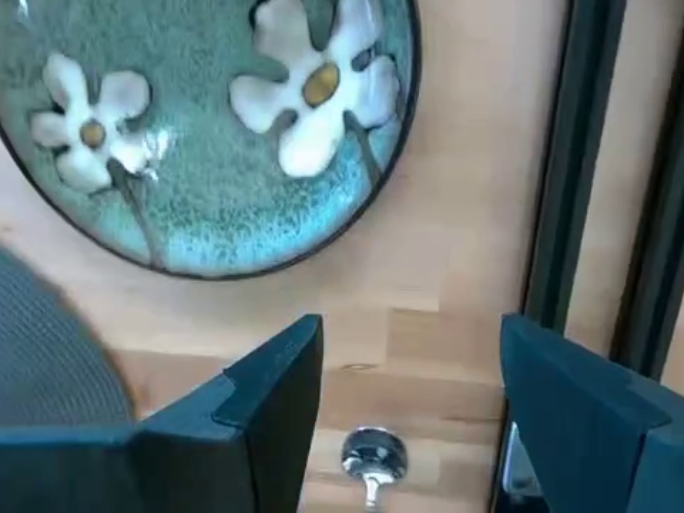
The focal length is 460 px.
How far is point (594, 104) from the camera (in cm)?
21.0
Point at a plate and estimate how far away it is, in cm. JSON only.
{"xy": [197, 128], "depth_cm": 24.2}
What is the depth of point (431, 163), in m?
0.239
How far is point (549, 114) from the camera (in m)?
0.227
